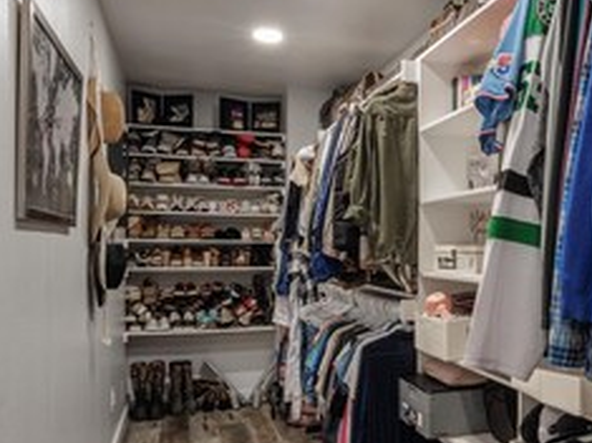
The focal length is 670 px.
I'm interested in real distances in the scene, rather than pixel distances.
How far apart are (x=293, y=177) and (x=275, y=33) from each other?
0.87 meters

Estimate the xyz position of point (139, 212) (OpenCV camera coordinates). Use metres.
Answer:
(-1.09, -0.05, 5.51)

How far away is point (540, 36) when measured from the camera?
4.00ft

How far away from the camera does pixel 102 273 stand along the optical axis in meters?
3.37

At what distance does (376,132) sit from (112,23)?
209 cm

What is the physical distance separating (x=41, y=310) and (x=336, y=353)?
1450 mm

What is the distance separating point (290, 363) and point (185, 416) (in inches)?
49.1

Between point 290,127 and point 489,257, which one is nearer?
point 489,257

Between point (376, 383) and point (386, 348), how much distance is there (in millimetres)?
151

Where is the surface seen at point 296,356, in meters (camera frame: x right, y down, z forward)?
(0.04, 0.82, 4.13)

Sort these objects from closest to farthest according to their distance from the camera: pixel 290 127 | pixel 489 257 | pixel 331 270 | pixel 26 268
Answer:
pixel 489 257 → pixel 26 268 → pixel 331 270 → pixel 290 127

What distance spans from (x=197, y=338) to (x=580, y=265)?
16.3 ft

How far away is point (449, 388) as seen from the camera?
7.73ft

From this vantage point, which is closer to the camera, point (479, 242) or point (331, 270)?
point (479, 242)

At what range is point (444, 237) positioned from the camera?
2560 millimetres

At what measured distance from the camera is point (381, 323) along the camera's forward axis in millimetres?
3356

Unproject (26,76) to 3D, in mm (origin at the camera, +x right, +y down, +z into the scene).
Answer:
(-631, -354, 1908)

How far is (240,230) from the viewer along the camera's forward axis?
5.78m

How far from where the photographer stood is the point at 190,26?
4150mm

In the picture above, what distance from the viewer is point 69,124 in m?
2.50

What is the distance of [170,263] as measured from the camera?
5.59 m

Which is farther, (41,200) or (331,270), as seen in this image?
(331,270)

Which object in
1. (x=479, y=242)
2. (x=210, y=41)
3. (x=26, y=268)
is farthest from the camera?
(x=210, y=41)
